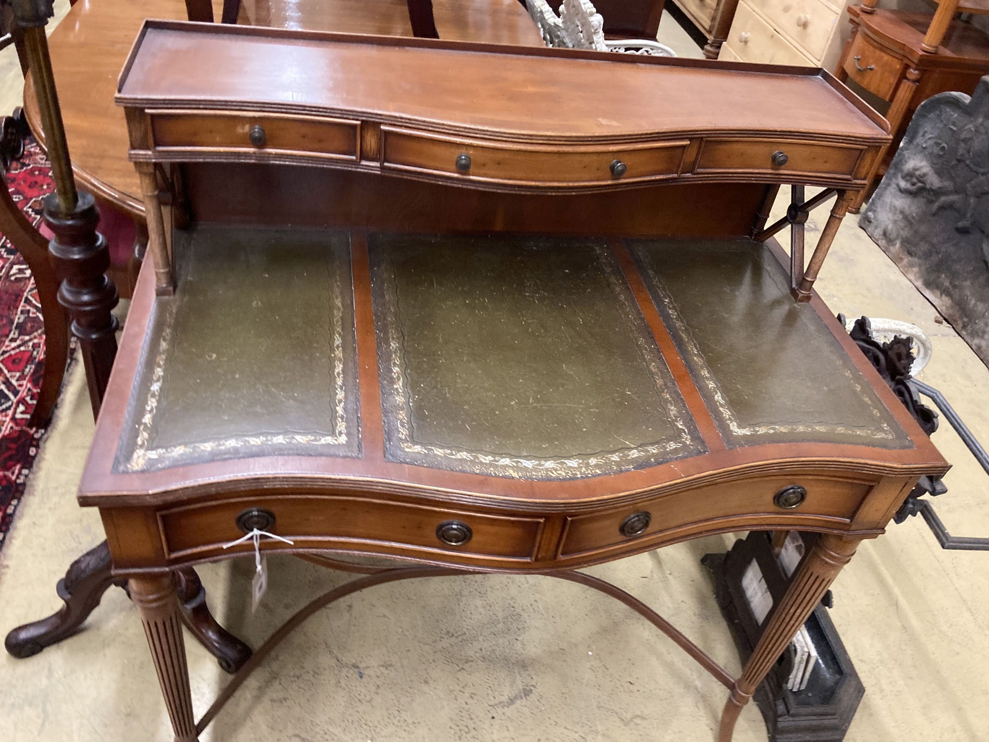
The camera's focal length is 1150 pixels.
(1) When you look at this photo, can you tell me which of the two, the spot at (533, 207) or the string tag, is positioned farther away from the camera that took it?
[A] the spot at (533, 207)
[B] the string tag
Solution: A
(2) Less than 2 m from the camera: is that where the drawer front at pixel (351, 527) is?
[A] No
[B] Yes
Solution: B
(3) Camera distance of the leather writing panel at pixel (519, 359)?
[A] 0.23 m
[B] 0.77 m
[C] 1.43 m
[D] 0.42 m
Solution: C
(4) quick q: the spot at (606, 334) under 2.1 m from the cam?
[A] No
[B] Yes
Solution: B
(5) How far apart are the leather writing panel at pixel (519, 359) and the drawer front at pixel (351, 527) in real space, point to point?
[A] 0.30 m
[B] 0.48 m
Solution: A
